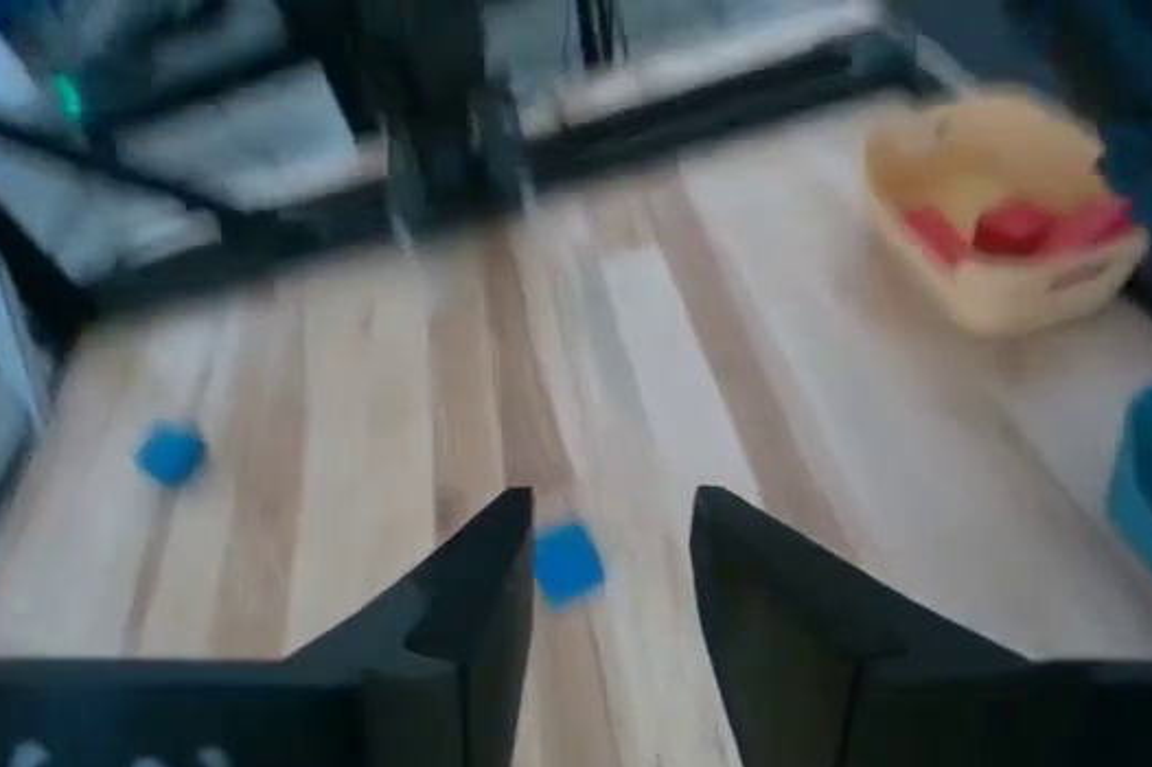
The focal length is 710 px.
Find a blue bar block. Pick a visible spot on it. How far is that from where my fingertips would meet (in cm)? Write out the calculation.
Where the fingertips would meet: at (617, 521), depth ≈ 10.9 cm
Blue bar block: at (568, 566), depth ≈ 35.9 cm
Ahead = object depth - fingertip depth = 35.9 - 10.9 = 25.0 cm
Right of the fingertips ≈ 0.0 cm
Down from the fingertips ≈ 6.5 cm
Total distance = √(ahead² + right² + down²) = √(25.0² + 0.0² + 6.5²) = 25.8 cm
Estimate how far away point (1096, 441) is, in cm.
34.0
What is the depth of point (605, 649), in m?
0.333
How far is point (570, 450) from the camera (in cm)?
41.5
